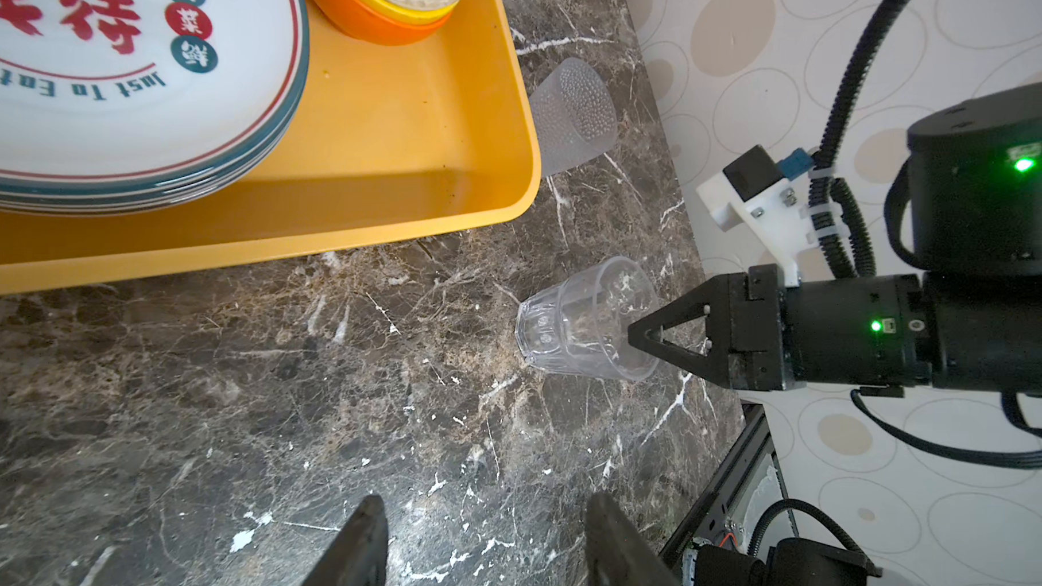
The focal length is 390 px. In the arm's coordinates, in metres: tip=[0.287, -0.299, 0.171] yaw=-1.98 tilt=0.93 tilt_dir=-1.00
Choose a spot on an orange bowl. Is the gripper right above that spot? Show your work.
Orange bowl: at (359, 21)
Spot straight below the gripper: (308, 459)
Offset right in the image ≈ -0.011 m (as if seen from straight overhead; perspective puts the point's pixel right of the landing spot)
Offset up in the image ≈ 0.234 m
Image right, in the arm's axes = (cos(yaw), sin(yaw)) = (cos(-1.98), sin(-1.98)) = (-0.398, -0.917)
Image up, in the arm's axes = (-sin(yaw), cos(yaw)) = (0.917, -0.398)
Move = offset right × image right + offset up × image up = -0.011 × (-0.398, -0.917) + 0.234 × (0.917, -0.398) = (0.219, -0.083) m
New position = tip + move = (0.287, -0.299) + (0.219, -0.083) = (0.506, -0.382) m
Length of the move = √(0.219² + (-0.083)²) = 0.234 m
Lined up (within 0.02 m)? 0.234 ≥ 0.02, so no
